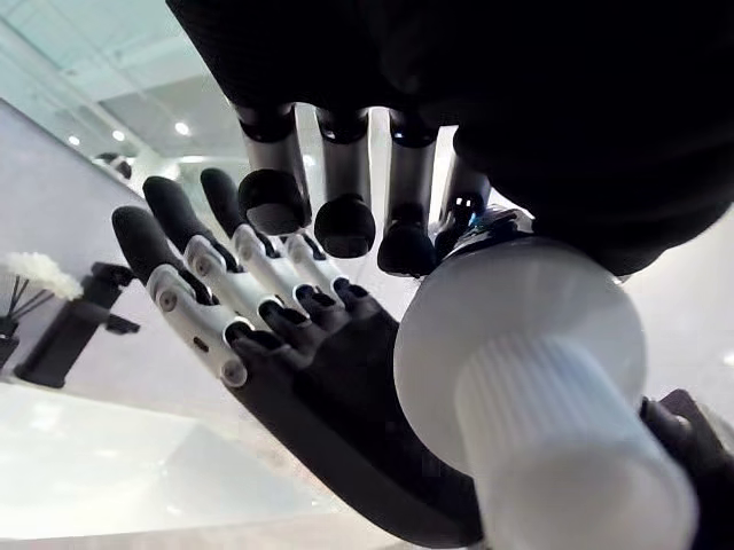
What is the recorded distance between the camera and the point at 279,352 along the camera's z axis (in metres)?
0.13

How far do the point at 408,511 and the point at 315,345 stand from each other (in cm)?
6.6

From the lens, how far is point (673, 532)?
0.05 m

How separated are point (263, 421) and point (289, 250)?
0.270 feet

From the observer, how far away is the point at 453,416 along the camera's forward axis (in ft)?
0.25

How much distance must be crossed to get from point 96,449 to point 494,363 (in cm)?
63.1

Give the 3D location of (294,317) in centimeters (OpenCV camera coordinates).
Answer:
(-3.5, 1.4, 14.9)

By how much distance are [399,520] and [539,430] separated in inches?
3.28

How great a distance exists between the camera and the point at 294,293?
0.16 m

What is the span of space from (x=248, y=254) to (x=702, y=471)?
0.18 meters

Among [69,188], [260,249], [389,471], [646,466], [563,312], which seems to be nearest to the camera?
[646,466]

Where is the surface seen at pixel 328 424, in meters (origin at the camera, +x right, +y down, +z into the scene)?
(-0.017, 0.047, 0.119)

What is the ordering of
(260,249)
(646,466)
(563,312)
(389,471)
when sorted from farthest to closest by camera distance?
(260,249)
(389,471)
(563,312)
(646,466)

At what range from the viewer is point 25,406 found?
0.45 metres

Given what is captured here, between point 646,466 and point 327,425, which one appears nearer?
point 646,466

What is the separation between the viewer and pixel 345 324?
0.15m

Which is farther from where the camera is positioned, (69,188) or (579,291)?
(69,188)

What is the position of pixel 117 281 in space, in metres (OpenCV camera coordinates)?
(-0.398, -0.007, 0.536)

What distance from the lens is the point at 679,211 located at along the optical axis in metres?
0.06

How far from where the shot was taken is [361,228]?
124 mm

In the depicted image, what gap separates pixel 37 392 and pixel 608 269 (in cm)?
66.1

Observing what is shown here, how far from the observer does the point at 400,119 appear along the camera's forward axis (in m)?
0.10

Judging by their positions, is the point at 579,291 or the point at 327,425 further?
the point at 327,425
